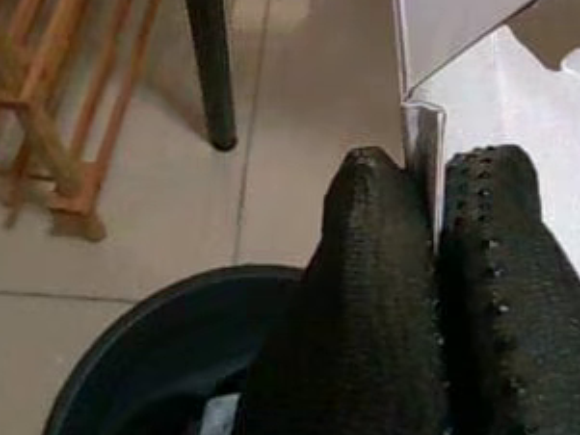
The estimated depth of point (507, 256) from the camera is 6.9cm.
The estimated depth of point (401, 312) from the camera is 6.3cm.
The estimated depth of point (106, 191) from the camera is 74.0cm.
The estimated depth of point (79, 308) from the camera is 70.1cm.
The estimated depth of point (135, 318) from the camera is 47.0cm.
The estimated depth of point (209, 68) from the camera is 66.1cm.
